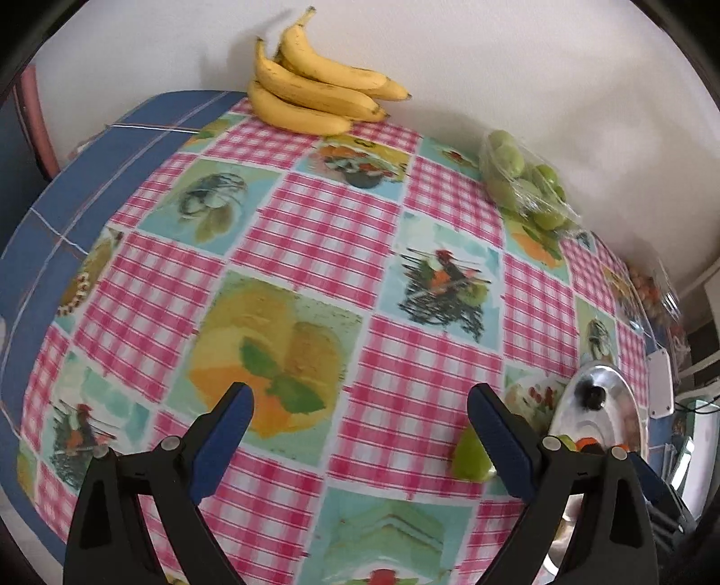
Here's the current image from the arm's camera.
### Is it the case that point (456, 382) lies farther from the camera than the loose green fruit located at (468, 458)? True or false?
true

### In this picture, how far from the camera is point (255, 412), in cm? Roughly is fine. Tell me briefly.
Relative to the camera, point (255, 412) sits at a depth of 16 cm.

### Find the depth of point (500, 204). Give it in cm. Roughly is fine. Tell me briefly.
Along the camera's viewing axis, point (500, 204) is 30 cm out.

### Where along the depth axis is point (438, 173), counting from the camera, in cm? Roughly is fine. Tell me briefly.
Seen from the camera, point (438, 173) lies at a depth of 31 cm.

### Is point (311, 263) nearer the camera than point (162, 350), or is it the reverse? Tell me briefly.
In the depth comparison of point (311, 263) and point (162, 350), the closer one is point (162, 350).

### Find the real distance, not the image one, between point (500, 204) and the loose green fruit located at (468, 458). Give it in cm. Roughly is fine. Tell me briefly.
As the crow flies, point (500, 204) to the loose green fruit located at (468, 458) is 30 cm.

